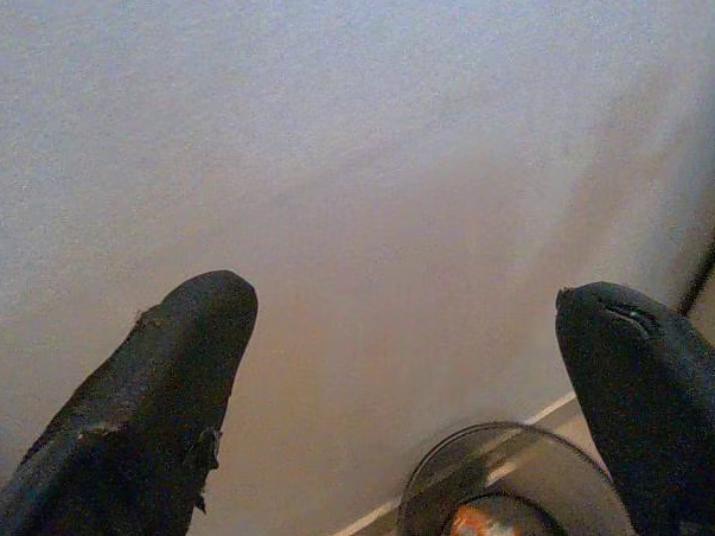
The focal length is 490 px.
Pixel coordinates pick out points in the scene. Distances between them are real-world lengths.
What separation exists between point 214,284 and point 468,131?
0.853ft

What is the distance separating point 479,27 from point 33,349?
30.7 centimetres

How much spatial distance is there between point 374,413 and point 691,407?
47.5 centimetres

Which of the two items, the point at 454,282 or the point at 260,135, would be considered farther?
the point at 454,282

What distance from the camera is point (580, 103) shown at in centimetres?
34.6

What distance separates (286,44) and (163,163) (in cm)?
8.2

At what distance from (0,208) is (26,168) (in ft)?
0.076

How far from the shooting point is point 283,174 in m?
0.270

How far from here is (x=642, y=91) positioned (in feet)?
1.206

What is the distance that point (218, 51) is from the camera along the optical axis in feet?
0.705

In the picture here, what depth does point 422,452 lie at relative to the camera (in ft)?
2.138

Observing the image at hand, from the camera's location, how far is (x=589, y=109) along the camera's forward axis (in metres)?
0.355

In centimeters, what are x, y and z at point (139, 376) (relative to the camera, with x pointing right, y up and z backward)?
(-2.9, -1.5, -6.6)

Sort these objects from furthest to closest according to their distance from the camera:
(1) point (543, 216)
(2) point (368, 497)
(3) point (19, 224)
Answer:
(2) point (368, 497) → (1) point (543, 216) → (3) point (19, 224)

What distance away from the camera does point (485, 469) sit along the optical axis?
0.752 meters

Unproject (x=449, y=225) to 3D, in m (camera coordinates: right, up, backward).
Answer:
(0.071, 0.032, -0.372)

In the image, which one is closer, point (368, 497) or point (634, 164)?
point (634, 164)

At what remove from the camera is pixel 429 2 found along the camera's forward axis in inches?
9.56

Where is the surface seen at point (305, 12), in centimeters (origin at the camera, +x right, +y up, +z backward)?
(-2.4, 11.7, -22.0)

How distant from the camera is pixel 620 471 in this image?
0.082 meters

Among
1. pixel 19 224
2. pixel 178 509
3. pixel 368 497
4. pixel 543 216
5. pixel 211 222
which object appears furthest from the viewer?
pixel 368 497

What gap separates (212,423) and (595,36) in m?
0.341

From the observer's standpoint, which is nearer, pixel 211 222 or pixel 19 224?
pixel 19 224
